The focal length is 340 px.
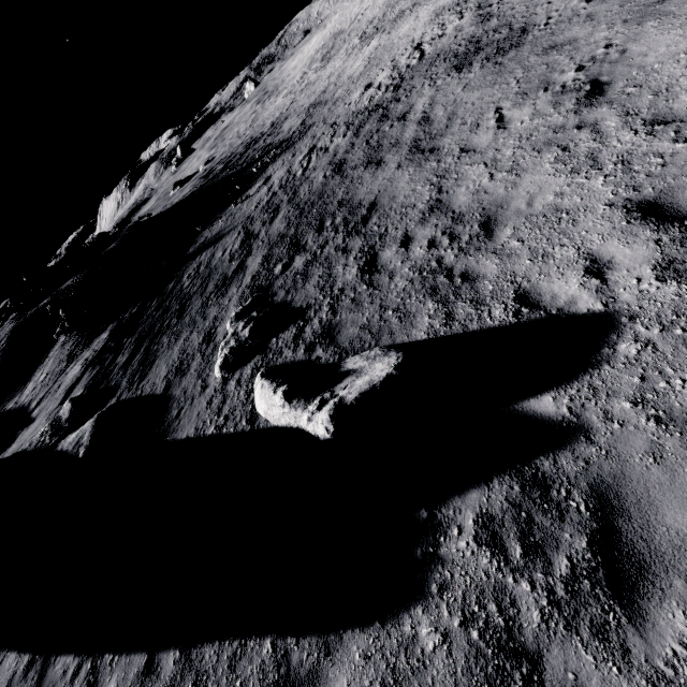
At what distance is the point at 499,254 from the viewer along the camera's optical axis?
6398 millimetres

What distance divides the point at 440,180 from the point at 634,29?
516 centimetres

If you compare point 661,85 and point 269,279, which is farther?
point 269,279

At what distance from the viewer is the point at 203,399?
898 centimetres

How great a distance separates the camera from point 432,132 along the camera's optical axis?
1097 centimetres

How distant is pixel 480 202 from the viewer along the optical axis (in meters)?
7.59

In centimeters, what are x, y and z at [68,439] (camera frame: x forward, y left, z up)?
(1117, 895, -312)

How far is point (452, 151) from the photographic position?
954 cm

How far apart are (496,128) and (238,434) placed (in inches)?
389

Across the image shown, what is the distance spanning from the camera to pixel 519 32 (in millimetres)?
11484

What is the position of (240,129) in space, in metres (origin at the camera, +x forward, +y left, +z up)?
(59.41, 17.73, 37.04)

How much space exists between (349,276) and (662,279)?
593 centimetres

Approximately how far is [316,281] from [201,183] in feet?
97.7

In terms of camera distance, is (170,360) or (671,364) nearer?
(671,364)

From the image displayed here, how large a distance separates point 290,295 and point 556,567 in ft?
26.8

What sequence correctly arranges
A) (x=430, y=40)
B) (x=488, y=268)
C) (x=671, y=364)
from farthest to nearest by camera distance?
(x=430, y=40)
(x=488, y=268)
(x=671, y=364)

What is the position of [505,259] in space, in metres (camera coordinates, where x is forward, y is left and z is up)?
(6.27, -2.95, 1.54)

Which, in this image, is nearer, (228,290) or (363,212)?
(363,212)

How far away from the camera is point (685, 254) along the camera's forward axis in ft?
14.8

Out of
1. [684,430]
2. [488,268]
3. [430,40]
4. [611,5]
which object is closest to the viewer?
[684,430]

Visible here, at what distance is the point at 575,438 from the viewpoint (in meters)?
4.04

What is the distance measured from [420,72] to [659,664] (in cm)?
1935

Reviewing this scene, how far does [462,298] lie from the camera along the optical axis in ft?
20.6
